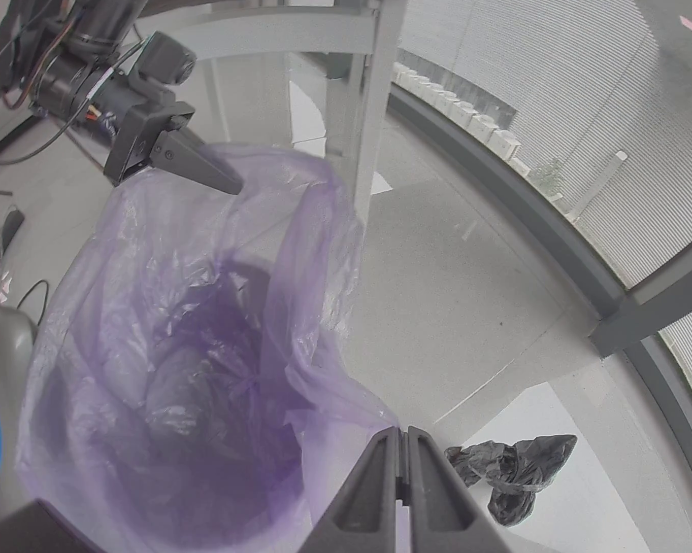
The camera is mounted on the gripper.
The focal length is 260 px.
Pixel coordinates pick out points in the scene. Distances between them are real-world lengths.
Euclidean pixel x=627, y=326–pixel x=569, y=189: 36.8 cm
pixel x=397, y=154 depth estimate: 73.5 cm
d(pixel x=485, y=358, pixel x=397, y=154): 61.3 cm
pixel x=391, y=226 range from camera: 56.9 cm
